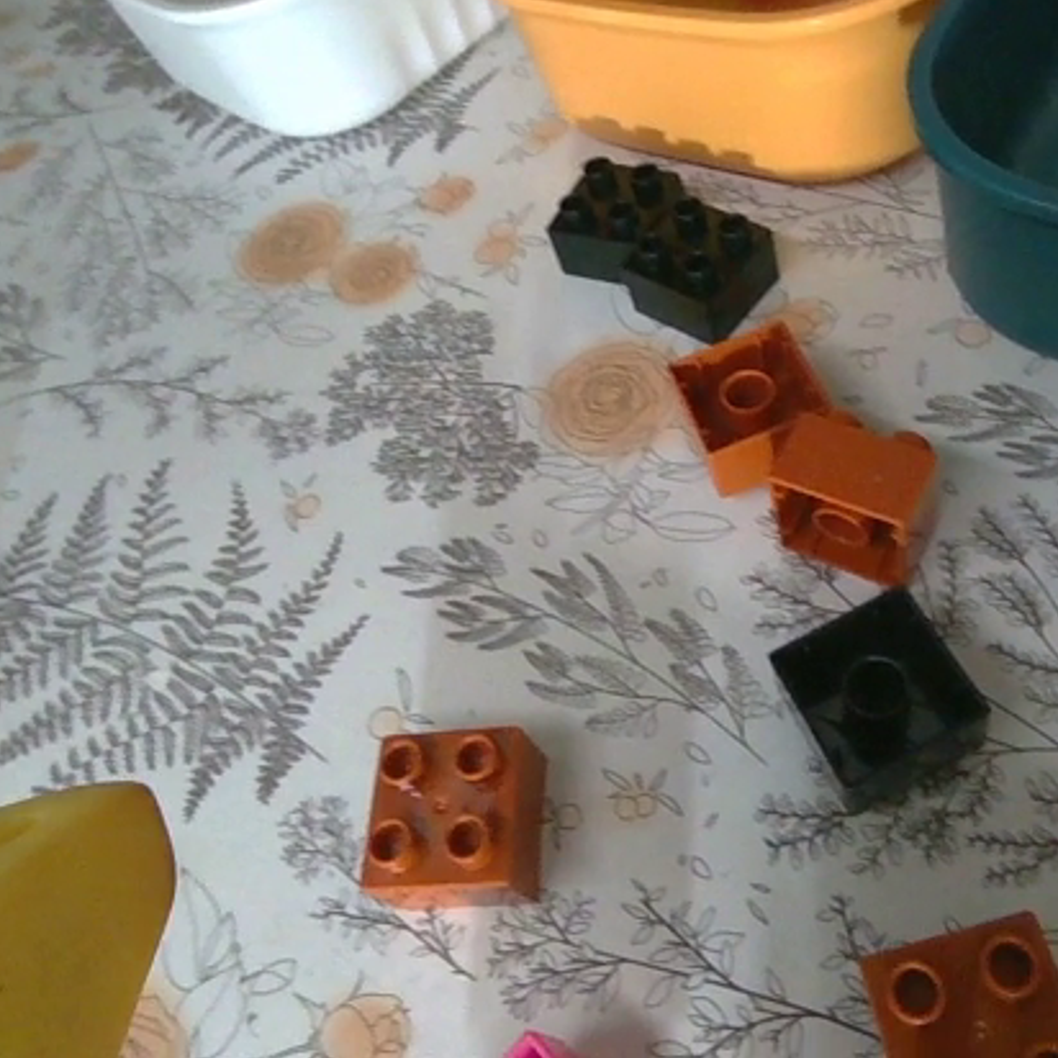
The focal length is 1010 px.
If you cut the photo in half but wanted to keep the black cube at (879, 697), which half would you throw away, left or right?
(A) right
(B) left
B
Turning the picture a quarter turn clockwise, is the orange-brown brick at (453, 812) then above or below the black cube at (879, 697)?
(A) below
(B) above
B
